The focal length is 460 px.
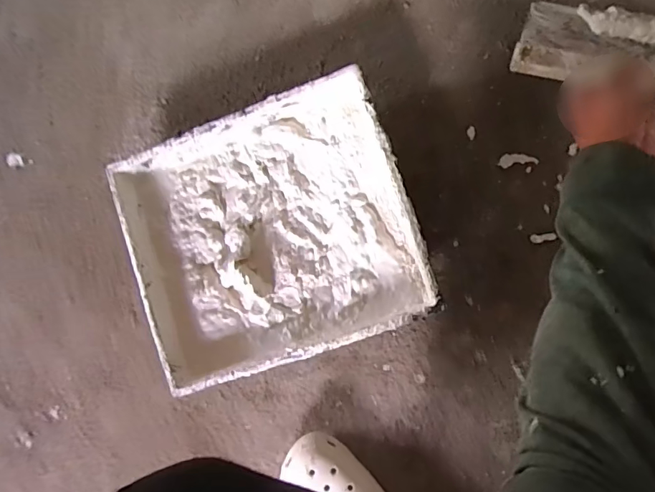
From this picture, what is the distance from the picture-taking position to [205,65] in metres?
0.628

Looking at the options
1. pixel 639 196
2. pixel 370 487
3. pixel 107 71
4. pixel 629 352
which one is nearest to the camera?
pixel 629 352

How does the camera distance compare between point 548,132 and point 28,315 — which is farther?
point 28,315

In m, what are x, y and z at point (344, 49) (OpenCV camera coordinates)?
(0.022, -0.253, 0.597)

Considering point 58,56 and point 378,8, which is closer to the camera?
point 378,8

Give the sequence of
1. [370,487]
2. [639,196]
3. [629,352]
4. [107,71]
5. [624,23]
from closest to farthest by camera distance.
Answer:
[629,352] < [639,196] < [624,23] < [370,487] < [107,71]

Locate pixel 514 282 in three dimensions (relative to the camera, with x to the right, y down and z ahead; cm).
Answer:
(22.3, 4.3, 55.3)

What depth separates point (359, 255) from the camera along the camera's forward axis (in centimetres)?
54.2

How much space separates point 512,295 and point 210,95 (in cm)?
46.6

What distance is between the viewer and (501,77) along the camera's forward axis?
557 mm

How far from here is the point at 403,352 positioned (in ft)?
1.881

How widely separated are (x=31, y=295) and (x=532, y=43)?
2.205 ft

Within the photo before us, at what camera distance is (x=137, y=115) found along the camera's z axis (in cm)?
63.8

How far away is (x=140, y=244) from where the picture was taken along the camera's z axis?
57.1 centimetres

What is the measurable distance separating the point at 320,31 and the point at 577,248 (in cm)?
41.7

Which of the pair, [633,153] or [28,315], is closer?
[633,153]

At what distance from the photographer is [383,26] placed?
1.922ft

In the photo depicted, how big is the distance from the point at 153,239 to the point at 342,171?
0.834ft

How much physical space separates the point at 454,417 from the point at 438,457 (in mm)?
52

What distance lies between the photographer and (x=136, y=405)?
1.979 feet

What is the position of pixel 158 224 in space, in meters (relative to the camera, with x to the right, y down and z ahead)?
(-0.219, -0.027, 0.602)

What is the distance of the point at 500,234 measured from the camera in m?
0.560

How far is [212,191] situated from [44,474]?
46.7 cm
